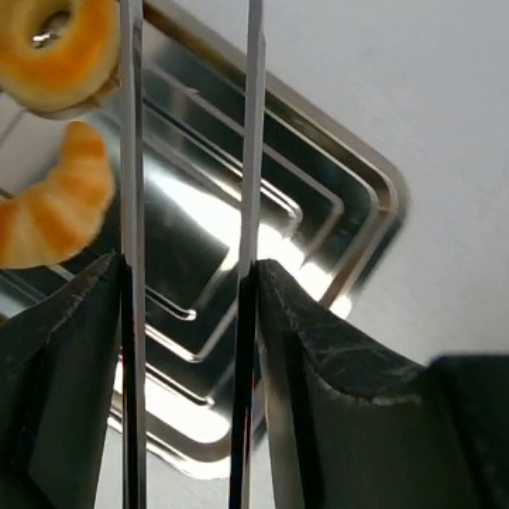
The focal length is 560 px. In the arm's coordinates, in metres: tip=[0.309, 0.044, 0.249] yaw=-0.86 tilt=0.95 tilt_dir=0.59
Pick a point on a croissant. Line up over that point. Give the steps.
Croissant: at (30, 210)
Spot straight below the gripper: (148, 250)
Error right in the picture ≈ -0.073 m
Error up in the picture ≈ 0.026 m
Picture right, in the arm's axes = (cos(yaw), sin(yaw)) = (cos(-0.86), sin(-0.86)) = (0.652, -0.758)
Picture up, in the arm's axes = (-sin(yaw), cos(yaw)) = (0.758, 0.652)
Move = error right · picture right + error up · picture up = -0.073 · (0.652, -0.758) + 0.026 · (0.758, 0.652) = (-0.028, 0.072) m
New position = tip + move = (0.309, 0.044) + (-0.028, 0.072) = (0.281, 0.116) m
Distance to move = √((-0.028)² + 0.072²) = 0.077 m
Already lined up (within 0.02 m)? 0.077 ≥ 0.02, so no
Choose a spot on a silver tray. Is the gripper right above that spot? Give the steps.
Silver tray: at (333, 167)
Spot straight below the gripper: (148, 250)
Error right in the picture ≈ 0.132 m
Error up in the picture ≈ 0.059 m
Picture right, in the arm's axes = (cos(yaw), sin(yaw)) = (cos(-0.86), sin(-0.86)) = (0.652, -0.758)
Picture up, in the arm's axes = (-sin(yaw), cos(yaw)) = (0.758, 0.652)
Move = error right · picture right + error up · picture up = 0.132 · (0.652, -0.758) + 0.059 · (0.758, 0.652) = (0.131, -0.062) m
New position = tip + move = (0.309, 0.044) + (0.131, -0.062) = (0.440, -0.018) m
Distance to move = √(0.131² + (-0.062)²) = 0.145 m
Lined up (within 0.02 m)? 0.145 ≥ 0.02, so no
